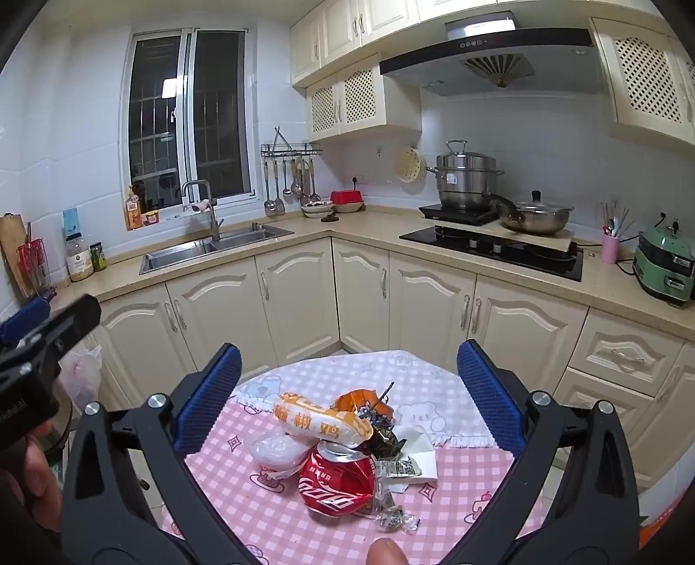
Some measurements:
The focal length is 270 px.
Looking at point (502, 329) and point (416, 329), the one further back is point (416, 329).
As the crow flies, point (288, 208) to point (208, 273) is 929 millimeters.
The actual distance between point (179, 149) and point (429, 382) is close to 1786 millimeters.
The distance between the lens and point (429, 382) is 459 millimeters.
As far as I can tell, point (540, 356) is 681 millimeters from the camera.
The distance between the camera and point (288, 208) comes out to 1833 millimeters.
In camera coordinates, point (179, 149) has a depth of 1326 millimeters.
